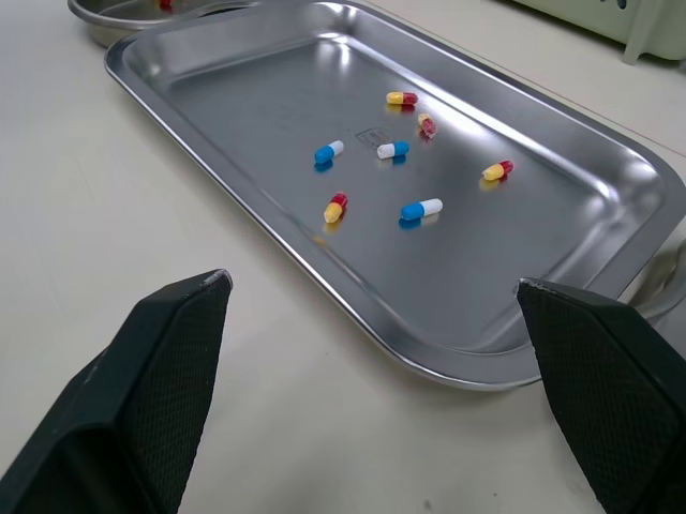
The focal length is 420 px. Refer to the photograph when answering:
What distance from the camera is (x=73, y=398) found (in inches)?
2.21

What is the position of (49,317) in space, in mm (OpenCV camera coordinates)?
(-110, 21, 155)

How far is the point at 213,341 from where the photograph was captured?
89 millimetres

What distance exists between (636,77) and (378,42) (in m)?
0.23

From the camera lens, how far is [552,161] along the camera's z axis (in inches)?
10.28

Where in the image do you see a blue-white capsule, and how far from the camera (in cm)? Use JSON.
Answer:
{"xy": [420, 210], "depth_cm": 21.1}

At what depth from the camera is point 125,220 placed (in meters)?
0.19

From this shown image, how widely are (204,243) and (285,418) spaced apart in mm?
87

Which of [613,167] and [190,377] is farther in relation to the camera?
[613,167]

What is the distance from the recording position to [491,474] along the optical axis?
0.13m

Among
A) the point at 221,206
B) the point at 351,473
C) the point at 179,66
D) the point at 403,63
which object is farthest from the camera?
the point at 403,63

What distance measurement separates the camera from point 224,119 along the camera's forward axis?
0.25 meters

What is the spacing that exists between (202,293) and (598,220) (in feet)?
0.76

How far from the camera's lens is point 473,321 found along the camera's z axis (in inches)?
6.93

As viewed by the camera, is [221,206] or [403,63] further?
[403,63]

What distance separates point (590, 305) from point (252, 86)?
0.27m

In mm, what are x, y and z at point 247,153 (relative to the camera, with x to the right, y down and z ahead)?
(-54, -61, 235)

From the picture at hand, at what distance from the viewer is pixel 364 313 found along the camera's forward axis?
0.486ft
